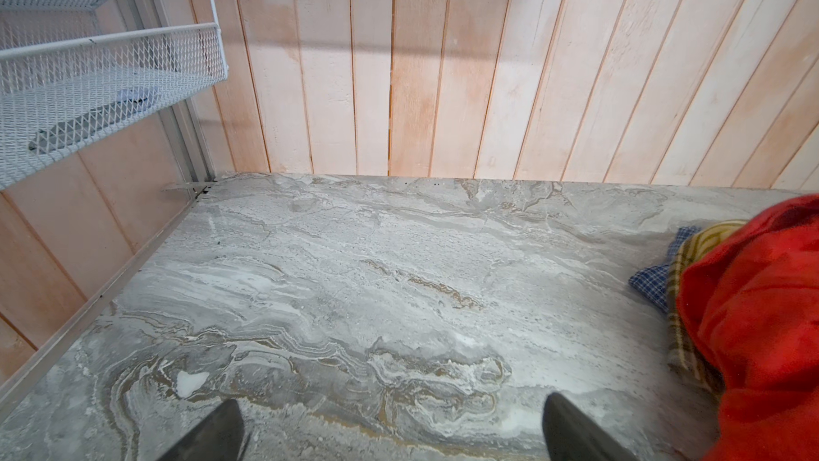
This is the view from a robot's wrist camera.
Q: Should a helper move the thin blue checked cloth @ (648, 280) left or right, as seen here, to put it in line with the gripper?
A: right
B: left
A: B
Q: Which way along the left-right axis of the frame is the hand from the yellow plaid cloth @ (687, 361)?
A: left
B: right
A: A
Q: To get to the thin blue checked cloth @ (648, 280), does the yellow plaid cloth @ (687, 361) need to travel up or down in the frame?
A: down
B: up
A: B
